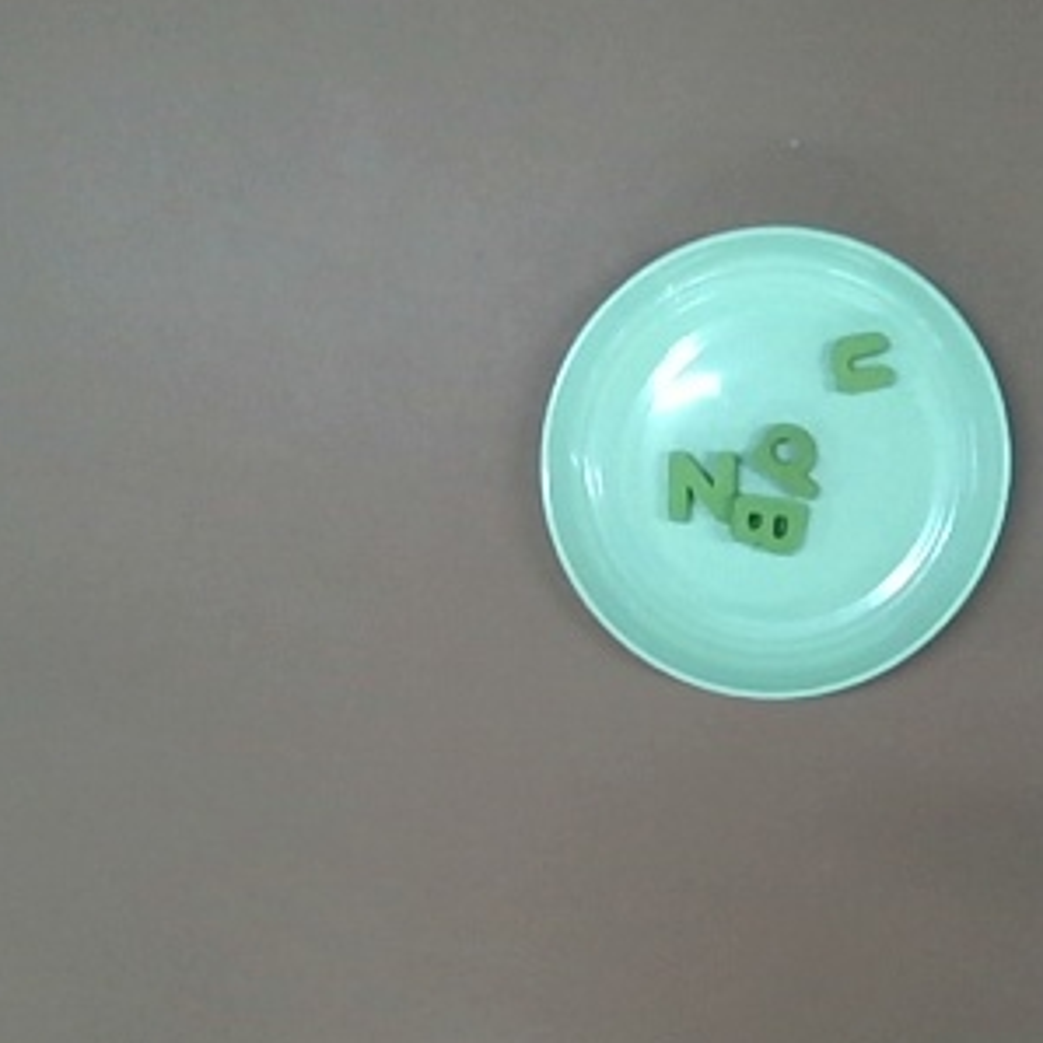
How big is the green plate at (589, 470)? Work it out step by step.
Actual size ≈ 20.2 cm
Edge pixels: (540, 463), (1013, 463)
Apparent size = 1013 − 540 = 473 px
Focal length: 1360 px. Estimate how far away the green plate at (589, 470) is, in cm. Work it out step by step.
Distance = focal length × actual size / apparent size = 1360 × 20.2 / 473 = 58.1 cm
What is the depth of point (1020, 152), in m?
0.571
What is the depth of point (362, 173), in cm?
60.1
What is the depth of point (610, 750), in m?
0.633
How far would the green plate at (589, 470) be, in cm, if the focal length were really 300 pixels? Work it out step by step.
Distance = focal length × actual size / apparent size = 300 × 20.2 / 473 = 12.8 cm
